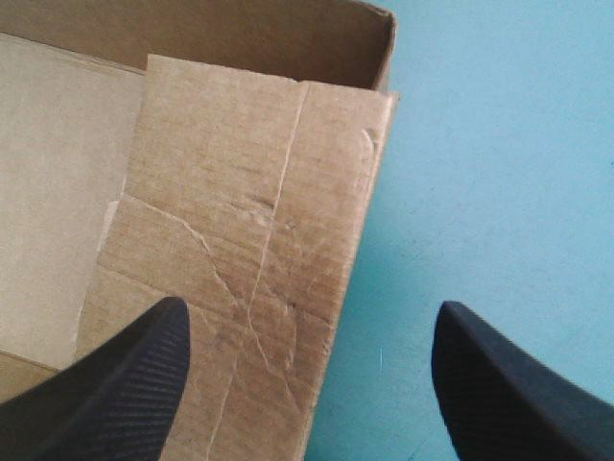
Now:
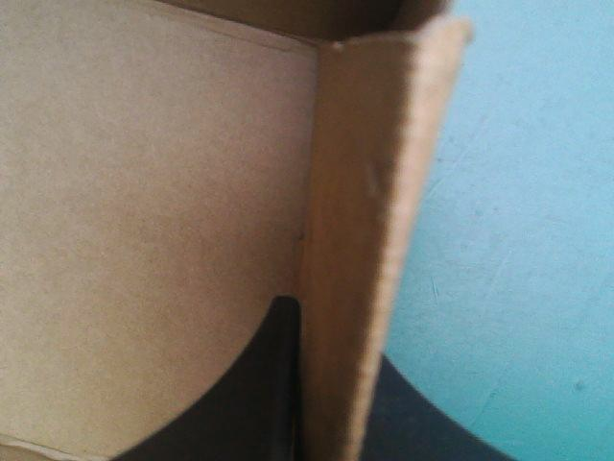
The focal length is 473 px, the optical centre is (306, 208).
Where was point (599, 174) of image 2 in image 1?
[511, 288]
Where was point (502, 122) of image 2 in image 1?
[443, 234]
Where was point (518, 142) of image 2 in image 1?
[453, 251]
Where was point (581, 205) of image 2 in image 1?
[495, 310]
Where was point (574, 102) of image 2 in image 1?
[498, 230]
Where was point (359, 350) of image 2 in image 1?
on the gripper
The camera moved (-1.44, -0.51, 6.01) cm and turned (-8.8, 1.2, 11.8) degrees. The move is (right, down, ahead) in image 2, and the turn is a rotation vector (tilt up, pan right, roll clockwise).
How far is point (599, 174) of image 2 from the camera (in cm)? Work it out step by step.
Same point in image 1: (511, 288)
Lens distortion: small
With the camera's turn undone = (511, 288) rotated by (8.8, -1.2, -11.8) degrees = (502, 173)
Shift in x = 502 − 599 = -97 px
Pixels from centre = 502 − 306 = 196 px
Depth = (focal length × move right − pixels from centre × move ahead) / shift = (473 × (-1.44) − 196 × 6.01) / (-97) = (-681.12 − 1177.96) / (-97) = -1859.08 / (-97) = 19.2 cm
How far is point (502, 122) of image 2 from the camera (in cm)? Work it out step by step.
Same point in image 1: (443, 234)
Lens distortion: small
With the camera's turn undone = (443, 234) rotated by (8.8, -1.2, -11.8) degrees = (428, 134)
Shift in x = 428 − 502 = -74 px
Pixels from centre = 428 − 306 = 122 px
Depth = (focal length × move right − pixels from centre × move ahead) / shift = (473 × (-1.44) − 122 × 6.01) / (-74) = (-681.12 − 733.22) / (-74) = -1414.34 / (-74) = 19.1 cm
